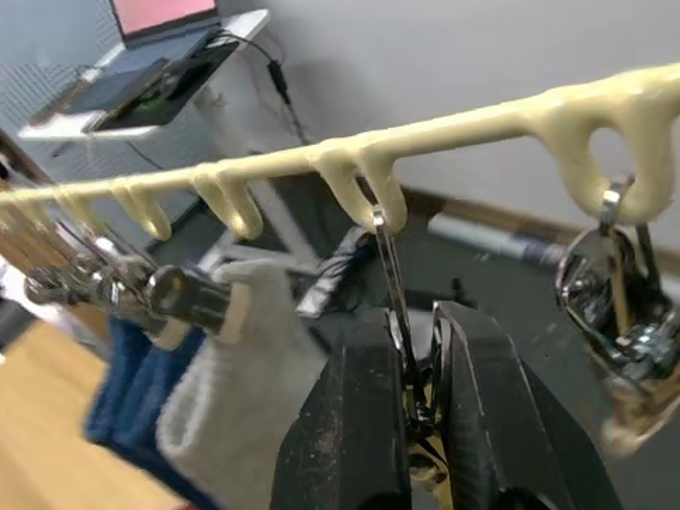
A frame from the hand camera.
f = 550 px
Please report the distance between the lens and the surface at (217, 25).
=> Approximately 115.6 centimetres.
Say the depth of the surface at (451, 405).
=> Approximately 8.1 centimetres.
Work out how far the surface at (273, 506) is from the camera's viewpoint.
=> Approximately 6.3 centimetres.
What's the camera depth reading for the surface at (207, 398)?
=> Approximately 16.4 centimetres.
How far away does the surface at (663, 152) sit from the point where this was shot?
=> Approximately 7.7 centimetres.
